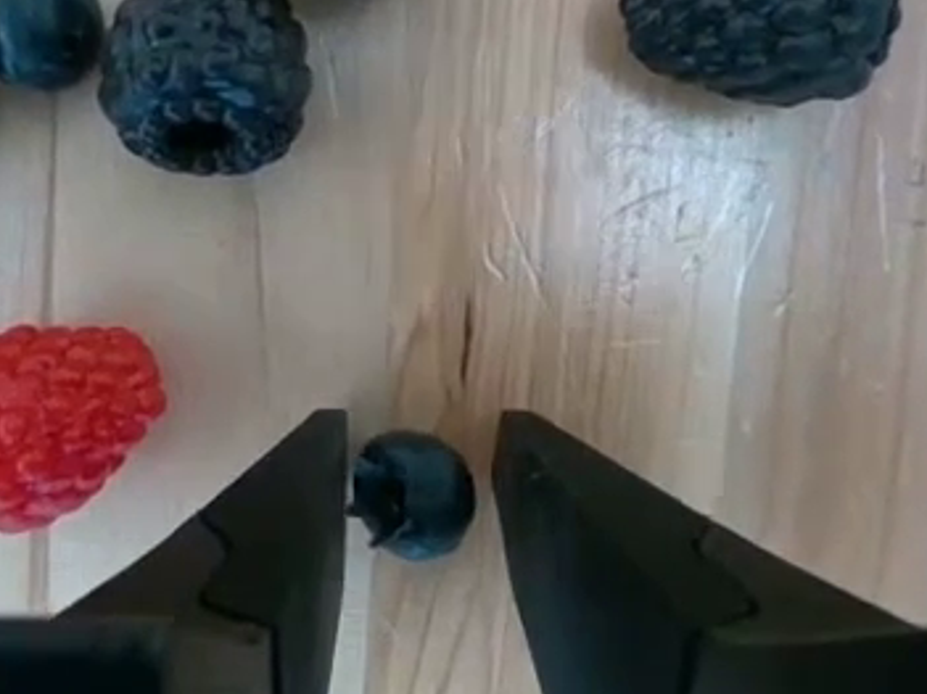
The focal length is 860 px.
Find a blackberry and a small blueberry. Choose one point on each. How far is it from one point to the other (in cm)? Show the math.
Blackberry: at (199, 54), depth ≈ 8.6 cm
Small blueberry: at (413, 494), depth ≈ 9.9 cm
Gap across the image ≈ 5.2 cm
Depth gap = 9.9 − 8.6 = 1.3 cm
Straight-line distance = √(gap across the image² + depth gap²) = √(5.2² + 1.3²) = 5.4 cm
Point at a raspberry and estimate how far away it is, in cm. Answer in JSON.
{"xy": [40, 426], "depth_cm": 9.3}
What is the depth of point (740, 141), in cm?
10.1
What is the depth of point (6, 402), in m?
0.092
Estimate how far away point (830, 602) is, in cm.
6.1
